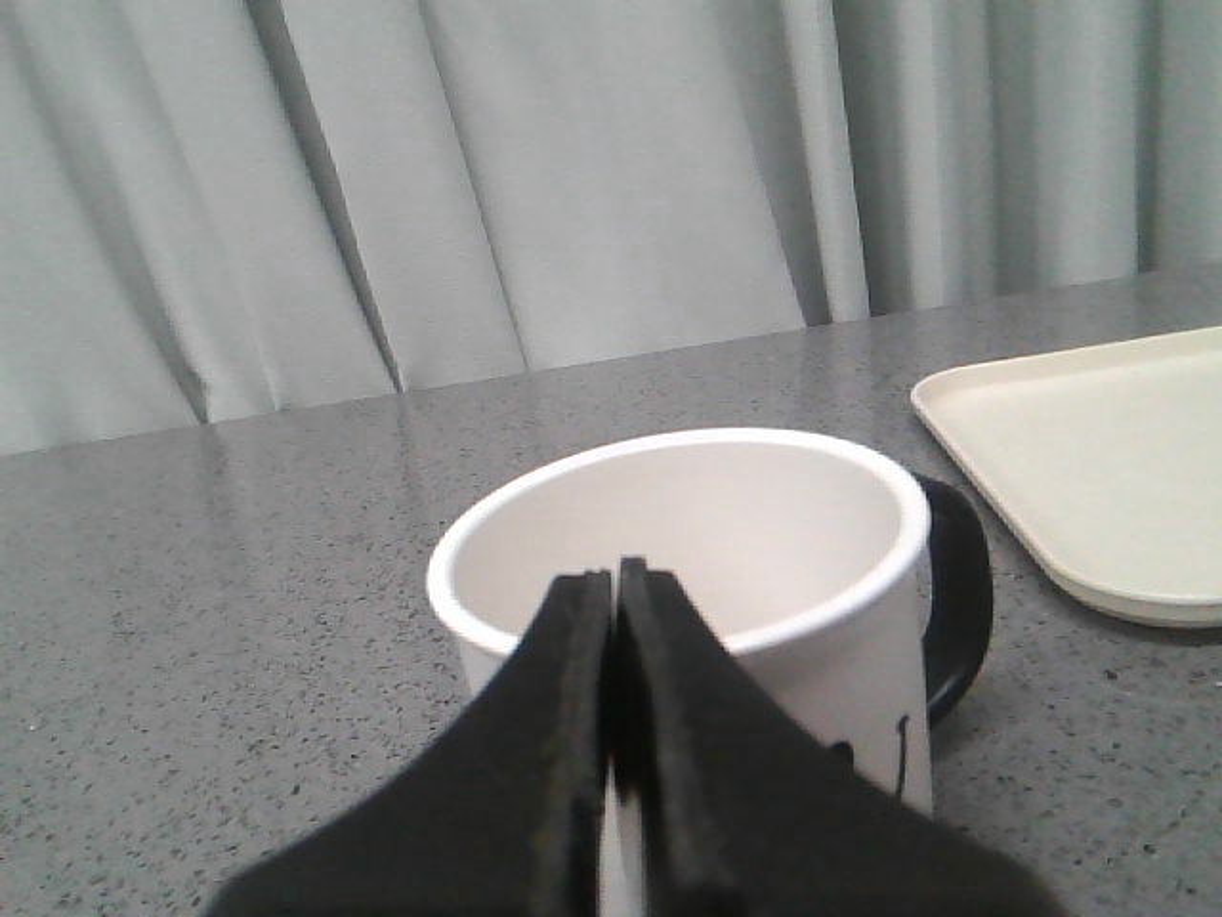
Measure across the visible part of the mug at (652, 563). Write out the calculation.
Actual size: about 12.7 cm
Edges: (465, 513), (985, 653)
Apparent size = sqrt((985 - 465)^2 + (653 - 513)^2) = 539 px
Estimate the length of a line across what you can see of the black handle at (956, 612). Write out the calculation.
Actual size: about 5.0 cm
Edges: (951, 488), (961, 696)
Apparent size = sqrt((961 - 951)^2 + (696 - 488)^2) = 208 px
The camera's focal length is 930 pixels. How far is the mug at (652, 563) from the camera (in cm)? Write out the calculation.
Distance = focal length * actual size / apparent size = 930 * 12.7 / 539 = 21.9 cm
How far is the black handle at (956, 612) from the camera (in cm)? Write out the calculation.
Distance = focal length * actual size / apparent size = 930 * 5.0 / 208 = 22.4 cm
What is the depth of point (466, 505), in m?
0.439
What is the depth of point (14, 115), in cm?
58.6
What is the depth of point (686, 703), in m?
0.084
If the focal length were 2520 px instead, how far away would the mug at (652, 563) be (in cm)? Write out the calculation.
Distance = focal length * actual size / apparent size = 2520 * 12.7 / 539 = 59.4 cm
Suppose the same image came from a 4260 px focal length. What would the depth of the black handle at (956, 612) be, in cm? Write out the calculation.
Distance = focal length * actual size / apparent size = 4260 * 5.0 / 208 = 102.4 cm
